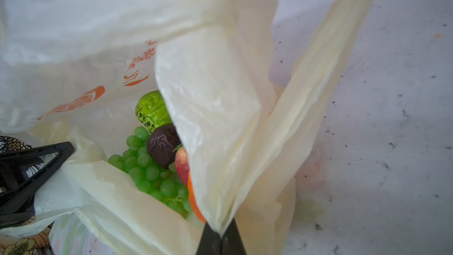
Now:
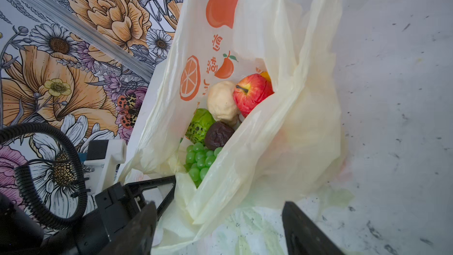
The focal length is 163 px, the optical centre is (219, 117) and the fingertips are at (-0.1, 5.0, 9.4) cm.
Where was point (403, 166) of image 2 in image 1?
[392, 180]
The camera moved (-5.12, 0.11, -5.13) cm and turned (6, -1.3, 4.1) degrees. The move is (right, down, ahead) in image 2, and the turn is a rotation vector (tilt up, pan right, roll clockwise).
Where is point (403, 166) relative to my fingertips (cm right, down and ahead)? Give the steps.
Same point in image 1: (392, 180)
Lens distortion: small
Corrected for the turn = (392, 180) rotated by (-6, 1.3, -4.1) degrees = (413, 189)
Disparity in y = 189 - 166 = 23 px
Pixels from centre = 189 - 117 = 72 px
Depth = (focal length * move down - pixels from centre * move ahead) / disparity = (163 * 0.11 - 72 * (-5.13)) / 23 = (17.93 - (-369.36)) / 23 = 387.29 / 23 = 16.8 cm
Right of the camera ≈ 19.0 cm
Down from the camera ≈ 4.6 cm
From the fingertips = (right, down, depth) - fingertips = (19.0, 4.6, 16.8) - (-0.1, 5.0, 9.4) = (19.1, -0.4, 7.4) cm
Is that point where the fingertips would close? no
